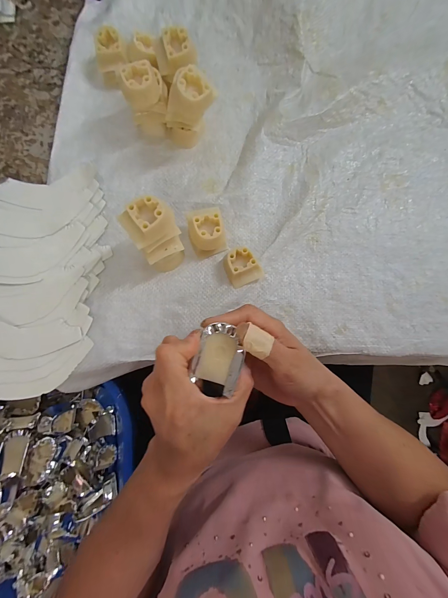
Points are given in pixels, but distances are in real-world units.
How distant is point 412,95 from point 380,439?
447mm

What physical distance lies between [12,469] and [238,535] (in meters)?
0.29

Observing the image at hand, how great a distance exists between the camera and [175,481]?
0.21 meters

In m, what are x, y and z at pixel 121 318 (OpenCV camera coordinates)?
(-0.111, 0.021, 0.279)

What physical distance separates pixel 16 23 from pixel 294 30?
1.169 ft

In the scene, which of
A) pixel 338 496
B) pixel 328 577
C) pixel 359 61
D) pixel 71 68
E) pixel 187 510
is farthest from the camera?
pixel 359 61

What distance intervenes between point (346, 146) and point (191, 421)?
14.79 inches

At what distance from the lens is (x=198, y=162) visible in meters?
0.32

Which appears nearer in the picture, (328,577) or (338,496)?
(328,577)

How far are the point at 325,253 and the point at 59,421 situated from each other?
1.376 feet

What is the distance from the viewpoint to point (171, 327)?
28.7 cm

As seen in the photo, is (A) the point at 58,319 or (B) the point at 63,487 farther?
(B) the point at 63,487

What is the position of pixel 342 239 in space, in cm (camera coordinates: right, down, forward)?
(14.8, -7.4, 32.4)

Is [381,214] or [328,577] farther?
[381,214]

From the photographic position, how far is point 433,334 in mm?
313

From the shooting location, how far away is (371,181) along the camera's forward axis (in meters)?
0.34

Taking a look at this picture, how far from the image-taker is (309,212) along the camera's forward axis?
1.045ft

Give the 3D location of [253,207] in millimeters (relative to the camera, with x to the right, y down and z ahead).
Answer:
(36, -111, 317)

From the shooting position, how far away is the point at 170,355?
0.579ft

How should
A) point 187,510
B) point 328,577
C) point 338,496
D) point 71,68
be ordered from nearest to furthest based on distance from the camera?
point 328,577 < point 338,496 < point 187,510 < point 71,68

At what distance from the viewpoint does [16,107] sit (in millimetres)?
316

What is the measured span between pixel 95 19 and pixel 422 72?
44.0 centimetres

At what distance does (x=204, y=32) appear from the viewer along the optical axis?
346mm
